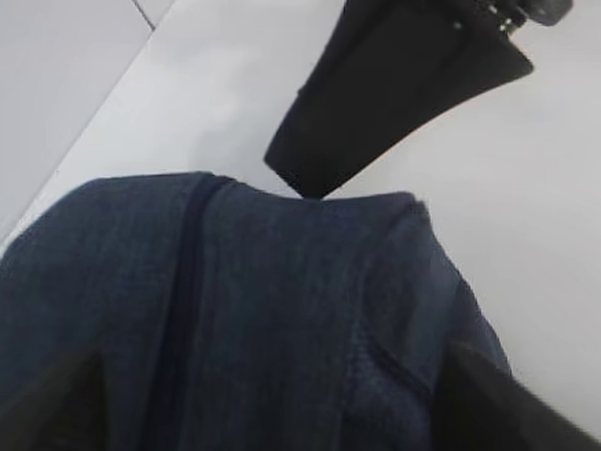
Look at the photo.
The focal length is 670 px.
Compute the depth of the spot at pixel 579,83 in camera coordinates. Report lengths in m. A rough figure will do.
I'd estimate 0.36 m.

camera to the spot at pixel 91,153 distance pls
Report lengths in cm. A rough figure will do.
43 cm or so.

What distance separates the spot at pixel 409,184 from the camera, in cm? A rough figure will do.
Roughly 36 cm from the viewpoint.

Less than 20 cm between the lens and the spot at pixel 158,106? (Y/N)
N.

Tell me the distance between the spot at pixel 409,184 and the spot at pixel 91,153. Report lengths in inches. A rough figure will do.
About 8 in, straight-line.

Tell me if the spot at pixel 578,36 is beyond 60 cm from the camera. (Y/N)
N.

